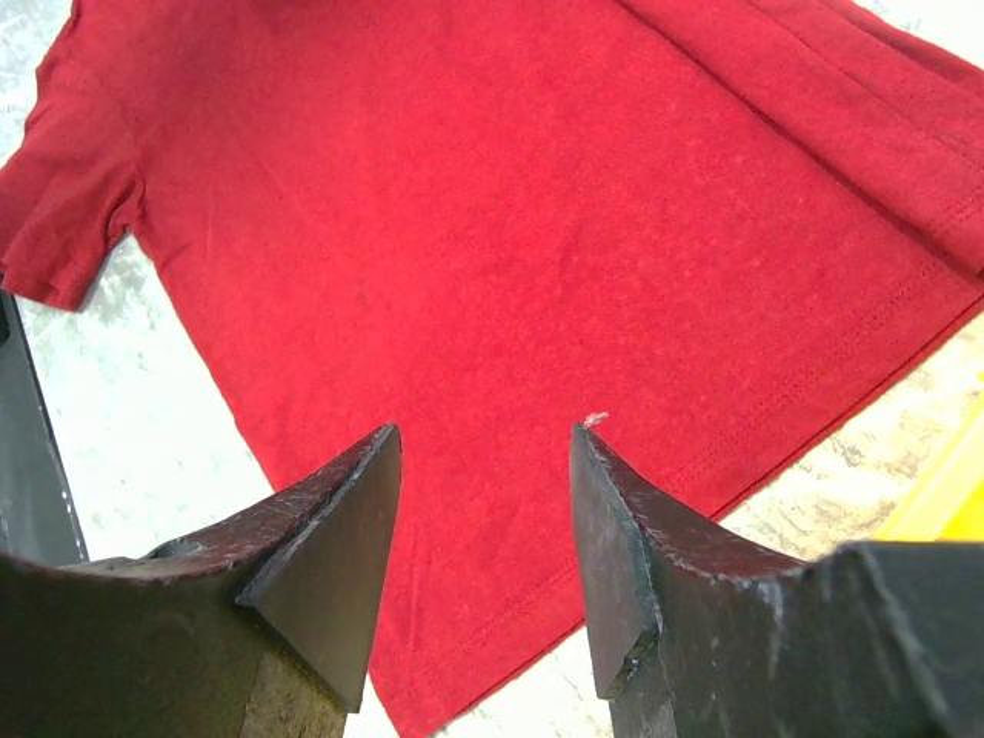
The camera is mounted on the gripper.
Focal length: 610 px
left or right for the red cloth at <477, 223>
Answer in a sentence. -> In the photo, the red cloth at <477, 223> is found to the left of the gripper.
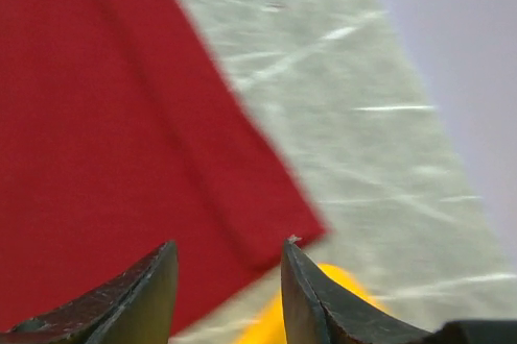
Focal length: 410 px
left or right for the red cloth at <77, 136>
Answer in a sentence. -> In the photo, the red cloth at <77, 136> is found to the left of the gripper.
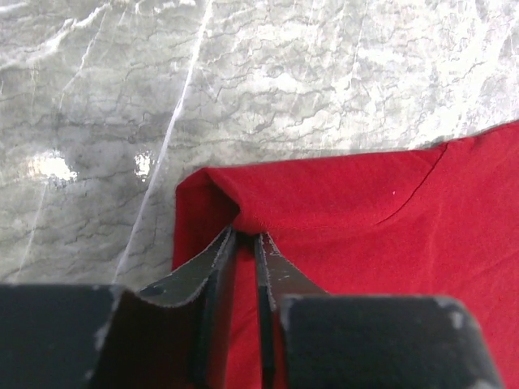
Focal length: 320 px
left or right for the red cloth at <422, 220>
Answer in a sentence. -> In the photo, the red cloth at <422, 220> is found to the right of the gripper.
